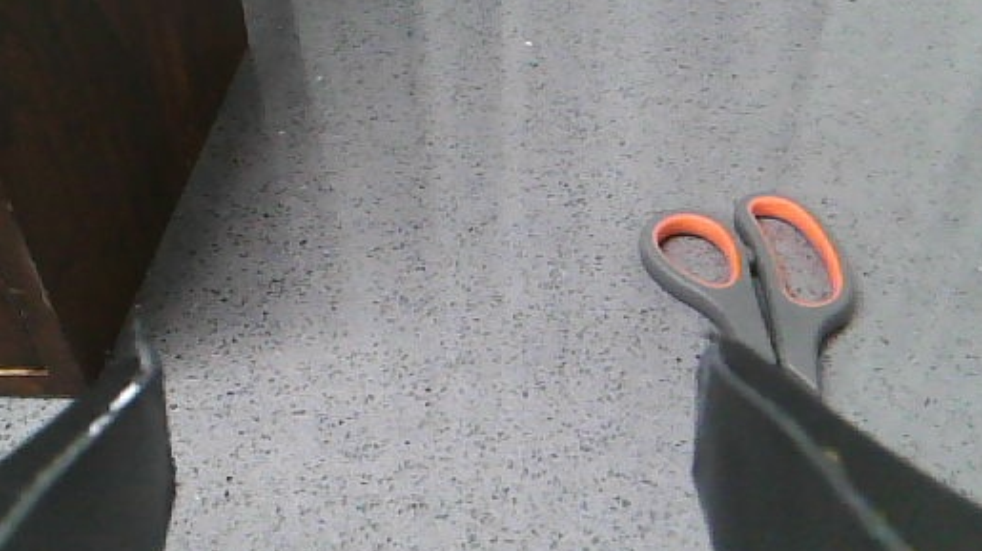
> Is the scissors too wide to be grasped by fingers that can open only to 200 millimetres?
no
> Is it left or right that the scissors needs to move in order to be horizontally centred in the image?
left
